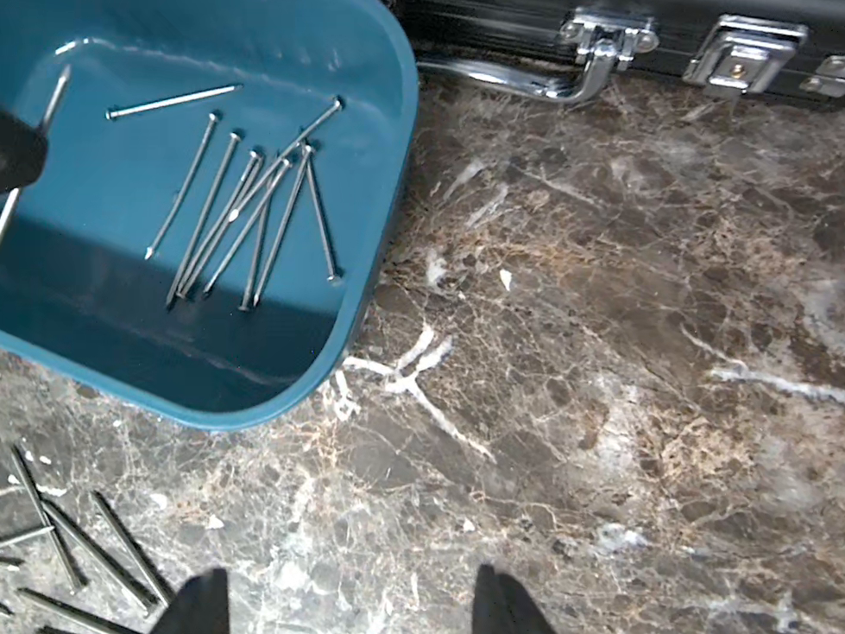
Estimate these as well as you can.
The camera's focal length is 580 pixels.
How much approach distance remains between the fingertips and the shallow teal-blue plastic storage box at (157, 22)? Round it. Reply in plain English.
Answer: The along-axis distance from the fingertips to the shallow teal-blue plastic storage box works out to 10 inches.
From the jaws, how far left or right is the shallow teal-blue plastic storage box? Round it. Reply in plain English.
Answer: The left-right offset of the shallow teal-blue plastic storage box with respect to the end effector is 4 inches to the left.
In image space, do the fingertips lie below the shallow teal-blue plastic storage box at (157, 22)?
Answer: Yes.
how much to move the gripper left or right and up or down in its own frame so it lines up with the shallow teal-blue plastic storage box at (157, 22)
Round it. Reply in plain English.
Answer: The alignment correction needed for the shallow teal-blue plastic storage box at (157, 22) in the tool frame is 4 inches to the left and 2 inches up.
